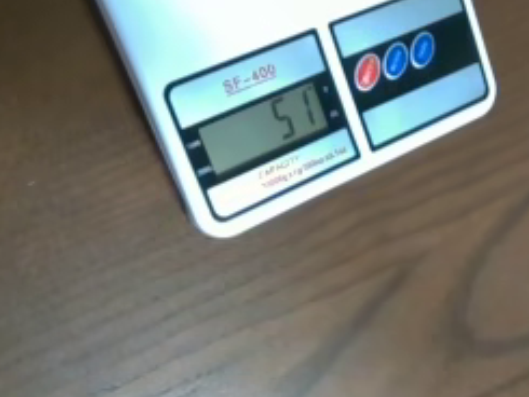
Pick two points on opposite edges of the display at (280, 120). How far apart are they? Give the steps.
Physical size ≈ 5.0 cm
Edges: (208, 151), (321, 103)
Size in the image = √((321 − 208)² + (151 − 103)²) = 123 px
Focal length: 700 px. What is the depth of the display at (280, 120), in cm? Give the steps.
Depth = focal length × physical size ÷ size in the image = 700 × 5.0 ÷ 123 = 28.5 cm
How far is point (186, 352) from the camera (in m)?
0.274
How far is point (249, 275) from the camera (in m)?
0.286
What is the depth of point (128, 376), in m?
0.266
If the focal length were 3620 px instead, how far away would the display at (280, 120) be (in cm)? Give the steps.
Depth = focal length × physical size ÷ size in the image = 3620 × 5.0 ÷ 123 = 147.2 cm
